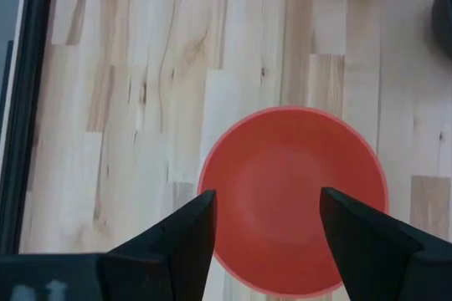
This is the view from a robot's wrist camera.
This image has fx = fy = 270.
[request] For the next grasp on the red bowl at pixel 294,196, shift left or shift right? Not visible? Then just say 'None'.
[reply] Right.
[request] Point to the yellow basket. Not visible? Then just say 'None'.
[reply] None
